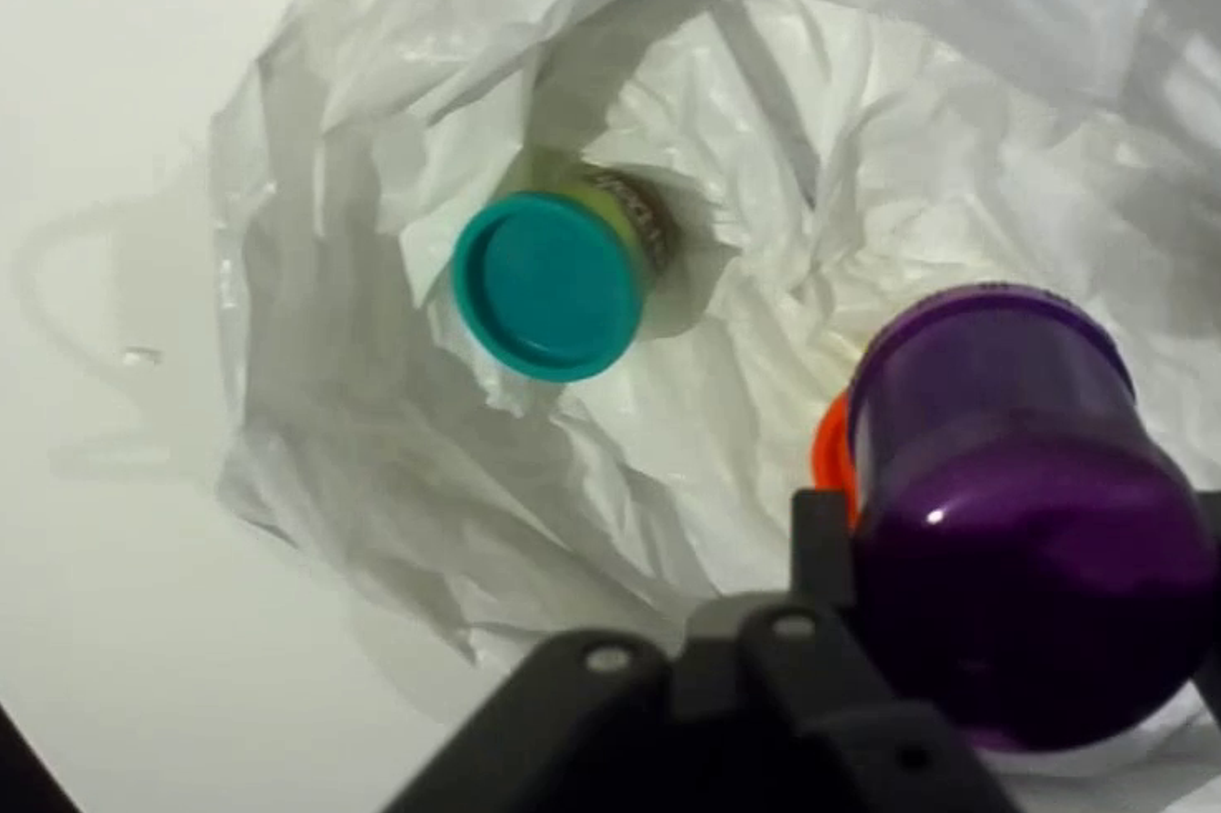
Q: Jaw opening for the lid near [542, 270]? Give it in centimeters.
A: 5.0 cm
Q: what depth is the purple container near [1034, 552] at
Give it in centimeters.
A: 13.3 cm
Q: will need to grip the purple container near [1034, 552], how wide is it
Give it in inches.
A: 1.5 in
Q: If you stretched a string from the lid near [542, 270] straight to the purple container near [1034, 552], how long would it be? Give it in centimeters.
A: 20.7 cm
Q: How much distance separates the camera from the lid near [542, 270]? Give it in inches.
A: 12.3 in
